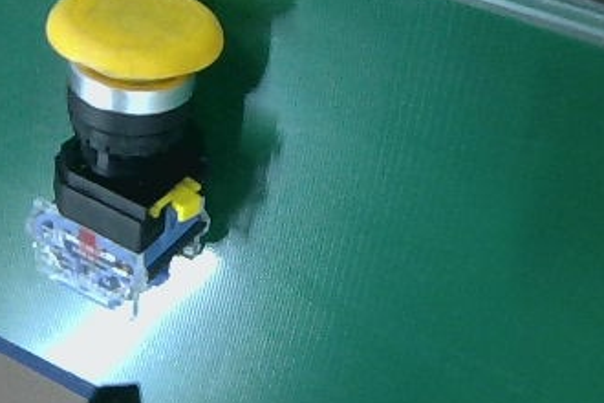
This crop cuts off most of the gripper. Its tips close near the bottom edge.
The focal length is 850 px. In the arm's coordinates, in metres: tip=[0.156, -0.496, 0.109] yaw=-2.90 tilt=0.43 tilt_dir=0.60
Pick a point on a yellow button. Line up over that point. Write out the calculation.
Yellow button: at (132, 32)
Spot straight below the gripper: (463, 284)
Gap right in the image ≈ -0.071 m
Gap up in the image ≈ 0.062 m
Image right, in the arm's axes = (cos(yaw), sin(yaw)) = (cos(-2.90), sin(-2.90)) = (-0.971, -0.239)
Image up, in the arm's axes = (-sin(yaw), cos(yaw)) = (0.239, -0.971)
Move = gap right * image right + gap up * image up = -0.071 * (-0.971, -0.239) + 0.062 * (0.239, -0.971) = (0.084, -0.043) m
Target = tip + move = (0.156, -0.496) + (0.084, -0.043) = (0.240, -0.539) m
Distance to move = sqrt(0.084^2 + (-0.043)^2) = 0.094 m
Lined up before moving (within 0.02 m)? 0.094 >= 0.02, so no
